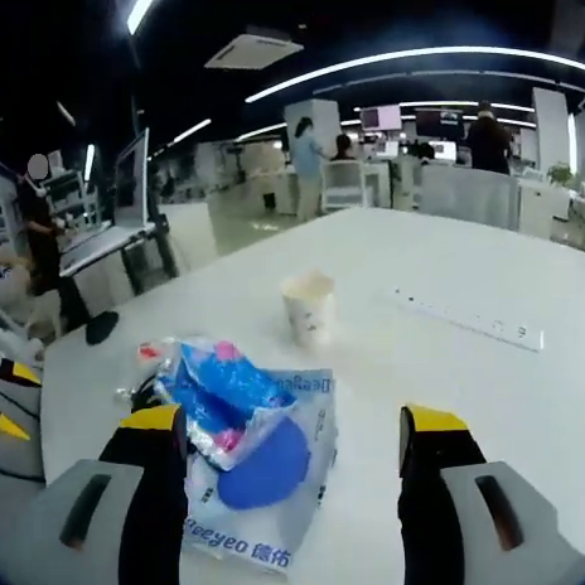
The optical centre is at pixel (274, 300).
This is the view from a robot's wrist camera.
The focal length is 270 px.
Can you work out the 3D position of the cup relative to the camera? Please use x right, y down, z forward and give the numbers in cm.
[2.5, 1.9, 31.0]

